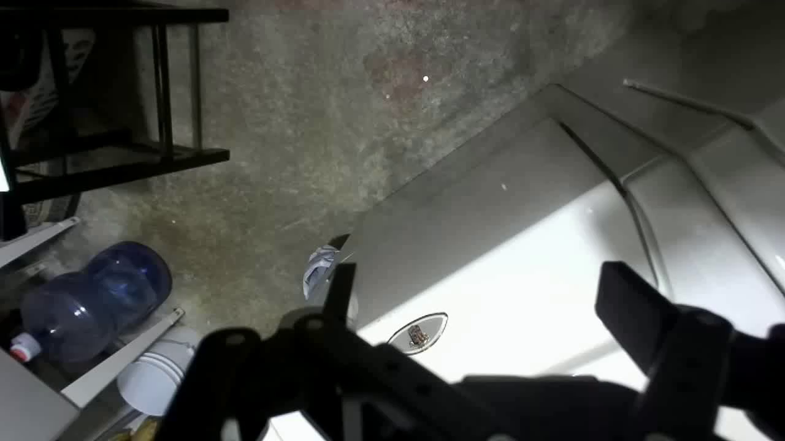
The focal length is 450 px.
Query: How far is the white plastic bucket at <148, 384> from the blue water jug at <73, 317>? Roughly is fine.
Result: 380 millimetres
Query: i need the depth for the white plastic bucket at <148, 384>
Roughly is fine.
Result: 1637 millimetres
